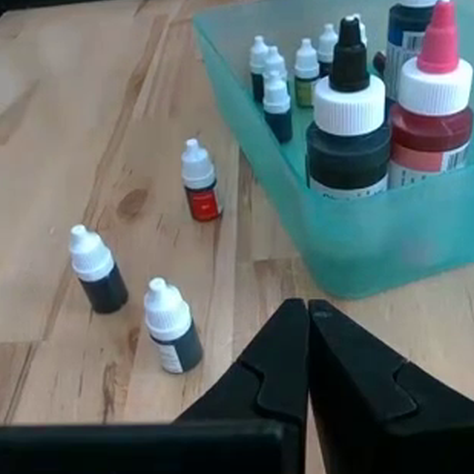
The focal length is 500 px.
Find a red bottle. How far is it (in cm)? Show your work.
Position in the image: (430, 111)
Endpoints: (399, 92), (468, 92)
Apparent size = 468 - 399 = 69 px
Physical size: about 2.6 cm
Depth = focal length * physical size / apparent size = 500 * 2.6 / 69 = 18.8 cm
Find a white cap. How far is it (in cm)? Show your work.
Position in the image: (167, 309)
Endpoints: (167, 284), (167, 339)
Apparent size = 339 - 284 = 55 px
Physical size: about 2.2 cm
Depth = focal length * physical size / apparent size = 500 * 2.2 / 55 = 20.0 cm
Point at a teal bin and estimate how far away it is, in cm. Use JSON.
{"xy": [388, 238], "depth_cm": 20.8}
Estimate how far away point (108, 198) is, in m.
0.32
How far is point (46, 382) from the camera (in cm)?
22.1
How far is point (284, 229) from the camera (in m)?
0.28
